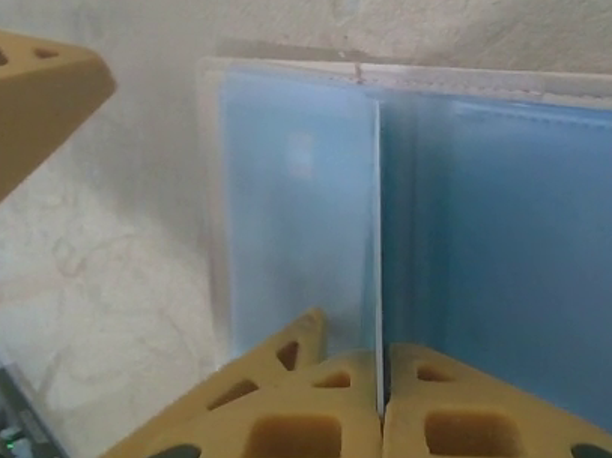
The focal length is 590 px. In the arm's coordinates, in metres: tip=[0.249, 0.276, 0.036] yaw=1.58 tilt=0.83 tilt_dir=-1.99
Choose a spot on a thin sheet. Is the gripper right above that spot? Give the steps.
Thin sheet: pixel (381, 257)
Going straight down, the gripper lands at: (471, 333)
Gap right in the image ≈ -0.017 m
Gap up in the image ≈ 0.013 m
Image right, in the arm's axes = (cos(yaw), sin(yaw)) = (cos(1.58), sin(1.58)) = (-0.009, 1.000)
Image up, in the arm's axes = (-sin(yaw), cos(yaw)) = (-1.000, -0.009)
Move = gap right * image right + gap up * image up = -0.017 * (-0.009, 1.000) + 0.013 * (-1.000, -0.009) = (-0.013, -0.017) m
Goal = tip + move = (0.249, 0.276) + (-0.013, -0.017) = (0.236, 0.259) m
Distance to move = sqrt((-0.013)^2 + (-0.017)^2) = 0.021 m
Lined up (within 0.02 m)? 0.021 >= 0.02, so no
